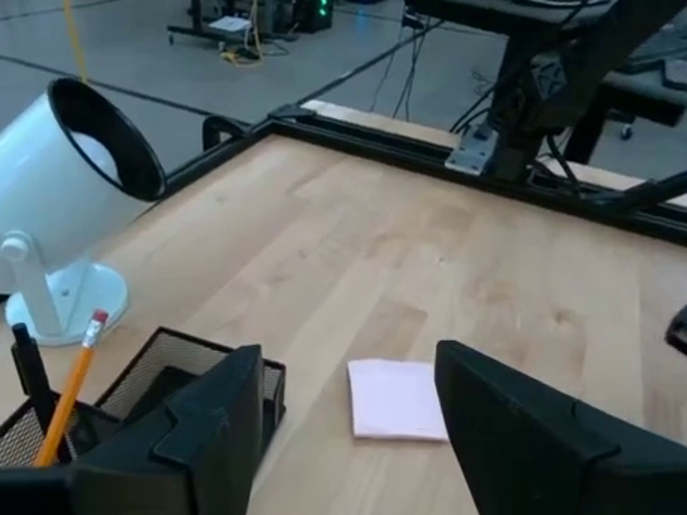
[INFO] the orange pencil separation from fingertips: 17.8 cm.
[INFO] fingertips to the white lamp-like cylinder: 27.8 cm.
[INFO] L/R offset from the gripper to the organizer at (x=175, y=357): Left 10.8 cm.
[INFO] distance from camera to the organizer: 37.4 cm.
